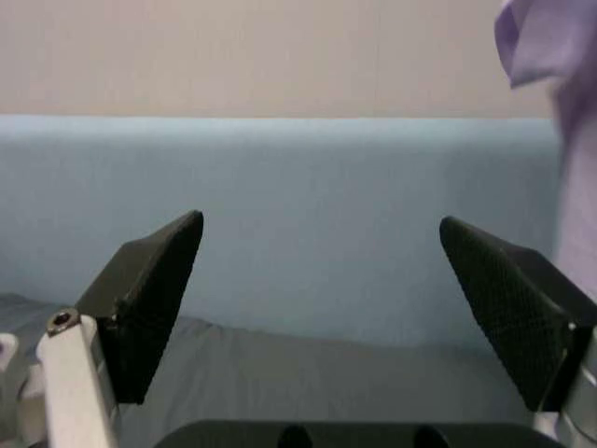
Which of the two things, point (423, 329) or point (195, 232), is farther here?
point (423, 329)

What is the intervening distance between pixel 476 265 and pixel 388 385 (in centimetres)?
50.0

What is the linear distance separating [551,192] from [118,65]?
1.05 m

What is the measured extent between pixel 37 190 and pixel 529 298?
1000 mm

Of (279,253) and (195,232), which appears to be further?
(279,253)

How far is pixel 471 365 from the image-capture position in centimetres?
59.3

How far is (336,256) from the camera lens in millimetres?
686

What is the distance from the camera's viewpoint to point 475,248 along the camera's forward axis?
0.11 meters

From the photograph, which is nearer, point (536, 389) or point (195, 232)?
point (536, 389)

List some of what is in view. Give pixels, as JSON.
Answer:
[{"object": "shirt", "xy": [549, 56]}]

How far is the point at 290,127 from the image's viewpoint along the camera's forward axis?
661 mm

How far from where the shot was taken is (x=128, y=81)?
32.08 inches

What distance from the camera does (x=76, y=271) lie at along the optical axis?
0.81 meters

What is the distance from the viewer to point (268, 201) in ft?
2.23

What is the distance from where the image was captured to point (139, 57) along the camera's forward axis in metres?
0.80

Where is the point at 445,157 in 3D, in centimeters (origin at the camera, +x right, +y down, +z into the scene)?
(30.7, -10.5, 61.6)

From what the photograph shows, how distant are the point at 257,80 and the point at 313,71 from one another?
144 millimetres

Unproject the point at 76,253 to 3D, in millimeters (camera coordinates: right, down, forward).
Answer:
(-580, 55, 794)
